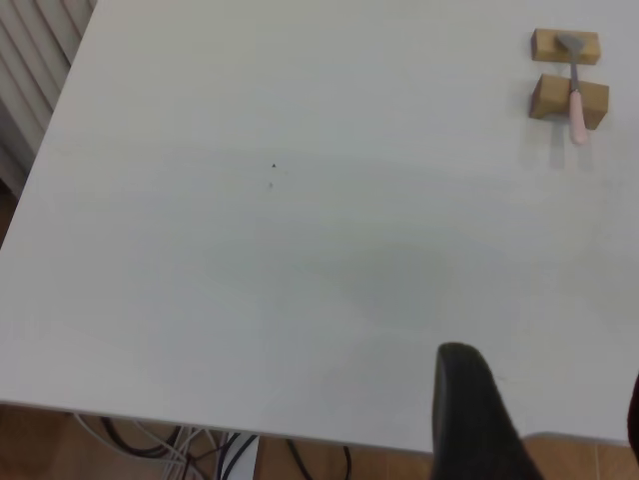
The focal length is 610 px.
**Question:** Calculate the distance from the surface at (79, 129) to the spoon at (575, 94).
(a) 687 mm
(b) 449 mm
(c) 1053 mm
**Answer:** (b)

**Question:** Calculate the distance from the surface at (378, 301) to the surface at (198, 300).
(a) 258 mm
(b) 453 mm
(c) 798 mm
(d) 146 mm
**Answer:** (d)

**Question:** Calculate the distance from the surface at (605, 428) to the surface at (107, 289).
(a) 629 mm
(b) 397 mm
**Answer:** (b)

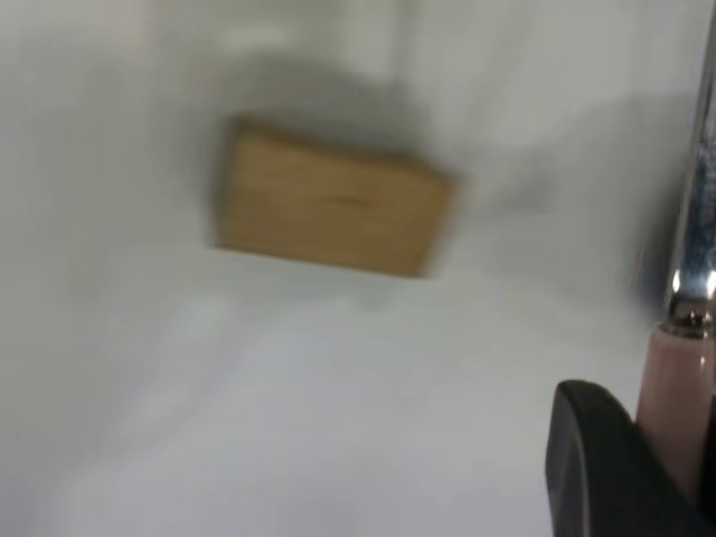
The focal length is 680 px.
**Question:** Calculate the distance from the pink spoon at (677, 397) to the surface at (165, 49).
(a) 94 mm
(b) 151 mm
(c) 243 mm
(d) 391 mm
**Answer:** (b)

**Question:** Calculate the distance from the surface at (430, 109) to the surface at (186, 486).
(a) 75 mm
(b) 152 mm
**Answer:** (b)

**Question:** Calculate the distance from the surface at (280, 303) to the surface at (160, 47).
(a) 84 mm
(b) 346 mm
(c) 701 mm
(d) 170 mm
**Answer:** (a)

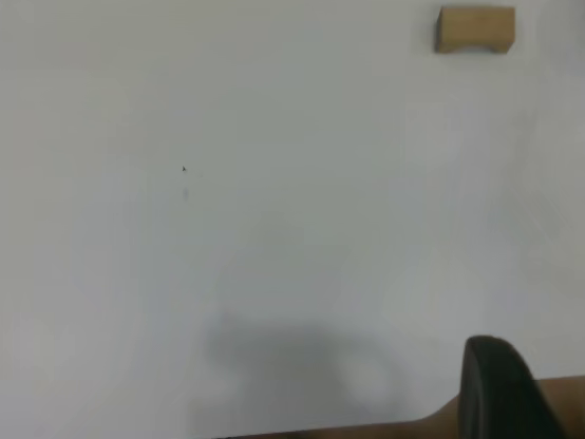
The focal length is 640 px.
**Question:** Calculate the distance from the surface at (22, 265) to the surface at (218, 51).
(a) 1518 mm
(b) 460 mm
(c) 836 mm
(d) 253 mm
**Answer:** (d)

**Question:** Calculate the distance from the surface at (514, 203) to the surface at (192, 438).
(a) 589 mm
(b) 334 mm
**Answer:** (b)

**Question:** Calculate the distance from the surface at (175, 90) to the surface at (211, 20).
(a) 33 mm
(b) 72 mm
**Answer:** (b)

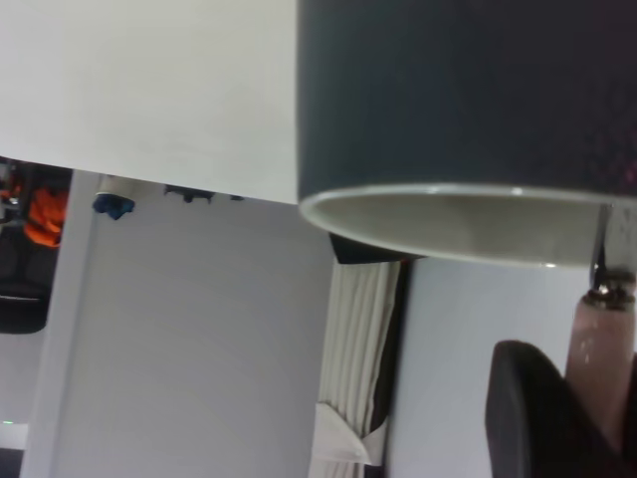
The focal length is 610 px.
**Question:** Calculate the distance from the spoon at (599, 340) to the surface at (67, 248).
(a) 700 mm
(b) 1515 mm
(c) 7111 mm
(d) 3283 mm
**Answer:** (b)

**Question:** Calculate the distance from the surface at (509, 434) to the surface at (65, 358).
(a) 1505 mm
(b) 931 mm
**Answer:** (a)

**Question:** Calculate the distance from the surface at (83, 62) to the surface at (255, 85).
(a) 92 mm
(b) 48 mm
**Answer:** (a)

